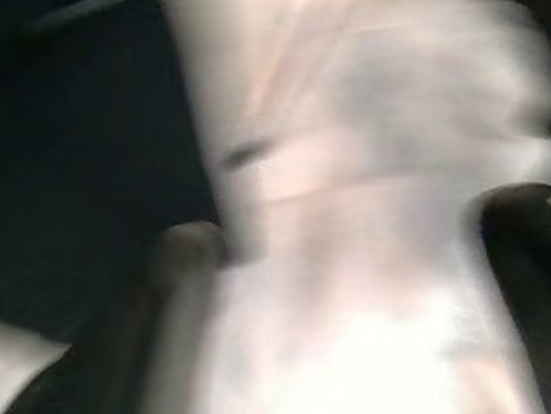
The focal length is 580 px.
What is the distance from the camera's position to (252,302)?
79.9 centimetres

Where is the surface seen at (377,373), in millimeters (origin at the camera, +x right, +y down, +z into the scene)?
(138, 225, 777)

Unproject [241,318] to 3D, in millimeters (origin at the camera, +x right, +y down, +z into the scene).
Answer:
(-47, 154, 792)

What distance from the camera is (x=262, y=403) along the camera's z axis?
75.8 cm

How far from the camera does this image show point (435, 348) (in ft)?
2.589

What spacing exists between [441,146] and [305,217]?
0.767 ft

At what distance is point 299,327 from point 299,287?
0.055 m

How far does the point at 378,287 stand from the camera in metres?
0.812

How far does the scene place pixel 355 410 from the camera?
75.9 cm

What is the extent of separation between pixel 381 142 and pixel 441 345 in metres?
0.306

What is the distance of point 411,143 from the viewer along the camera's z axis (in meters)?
0.872

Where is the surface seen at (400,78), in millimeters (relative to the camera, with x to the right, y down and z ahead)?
(194, -199, 905)

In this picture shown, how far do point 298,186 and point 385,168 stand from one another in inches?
5.24

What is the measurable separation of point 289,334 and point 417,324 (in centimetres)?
17.7

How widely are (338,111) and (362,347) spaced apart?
1.152 feet

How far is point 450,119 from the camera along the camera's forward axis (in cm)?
88.6

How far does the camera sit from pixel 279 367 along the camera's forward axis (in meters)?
0.775

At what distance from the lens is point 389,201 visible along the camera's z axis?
0.845 meters
